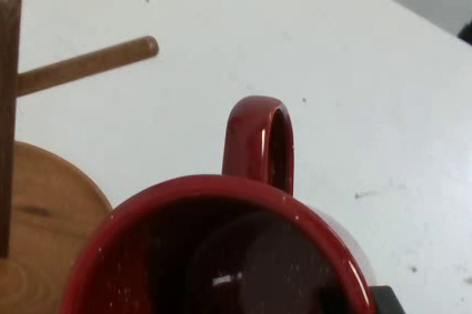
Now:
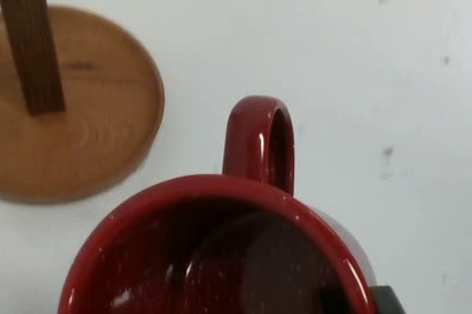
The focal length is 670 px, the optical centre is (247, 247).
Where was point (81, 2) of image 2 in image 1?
[49, 141]
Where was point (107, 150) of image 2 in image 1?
[44, 308]
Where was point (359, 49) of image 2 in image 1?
hidden
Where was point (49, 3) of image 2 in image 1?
[14, 137]
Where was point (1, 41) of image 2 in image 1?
out of view
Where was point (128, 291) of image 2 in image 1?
moved
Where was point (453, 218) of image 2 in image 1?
out of view
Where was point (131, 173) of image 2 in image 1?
out of view
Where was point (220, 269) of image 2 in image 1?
moved
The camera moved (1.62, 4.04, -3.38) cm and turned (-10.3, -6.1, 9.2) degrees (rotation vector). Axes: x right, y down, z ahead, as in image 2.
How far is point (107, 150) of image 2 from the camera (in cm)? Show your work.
Match in image 1: (44, 308)
Lens distortion: small
Corrected for the turn = (44, 308) rotated by (10.3, 6.1, -9.2) degrees = (123, 213)
Parallax in y = 213 − 150 = 63 px
Pixels from centre = 213 − 247 = -34 px
Depth = (focal length × move down − pixels from centre × move ahead) / parallax = (670 × 4.04 − (-34) × (-3.38)) / 63 = (2706.8 − 114.92) / 63 = 2591.88 / 63 = 41.1 cm
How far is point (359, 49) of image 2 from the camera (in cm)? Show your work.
Match in image 1: hidden, so can't triangulate
Depth ≈ 49.9 cm
